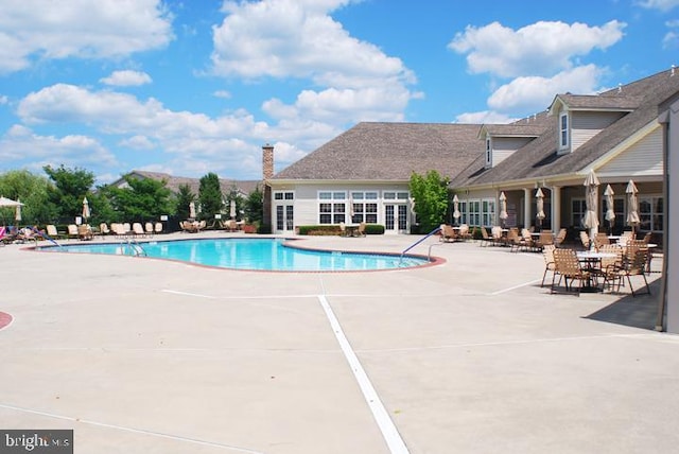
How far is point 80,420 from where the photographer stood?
466 cm

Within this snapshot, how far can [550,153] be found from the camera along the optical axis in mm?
27109

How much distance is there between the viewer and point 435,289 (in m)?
12.5

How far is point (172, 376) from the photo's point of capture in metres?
6.01

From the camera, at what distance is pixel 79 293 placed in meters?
12.0

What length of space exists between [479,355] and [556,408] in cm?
186

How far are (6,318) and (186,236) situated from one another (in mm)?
28830

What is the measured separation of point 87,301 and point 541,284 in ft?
31.3

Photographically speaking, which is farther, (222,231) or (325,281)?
(222,231)

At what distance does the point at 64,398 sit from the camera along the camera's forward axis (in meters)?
5.21

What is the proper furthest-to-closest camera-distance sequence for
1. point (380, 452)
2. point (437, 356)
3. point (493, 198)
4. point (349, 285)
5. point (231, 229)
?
point (231, 229)
point (493, 198)
point (349, 285)
point (437, 356)
point (380, 452)

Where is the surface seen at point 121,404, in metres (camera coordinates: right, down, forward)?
(-1.94, 1.58, 5.08)

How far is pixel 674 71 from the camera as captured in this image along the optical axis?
81.7 feet

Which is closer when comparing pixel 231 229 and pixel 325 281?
pixel 325 281

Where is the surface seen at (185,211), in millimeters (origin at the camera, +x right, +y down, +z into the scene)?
(-12058, -1202, 44594)

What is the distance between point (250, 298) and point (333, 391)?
599 centimetres

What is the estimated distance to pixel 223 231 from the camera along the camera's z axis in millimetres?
43312

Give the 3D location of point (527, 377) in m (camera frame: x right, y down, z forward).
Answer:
(1.94, 1.55, 5.88)

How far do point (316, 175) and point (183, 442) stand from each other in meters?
34.0

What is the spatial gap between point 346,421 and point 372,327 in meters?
3.87

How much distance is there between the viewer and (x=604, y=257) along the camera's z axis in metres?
11.8

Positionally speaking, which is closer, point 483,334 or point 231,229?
point 483,334

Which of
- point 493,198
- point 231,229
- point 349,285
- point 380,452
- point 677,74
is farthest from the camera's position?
point 231,229
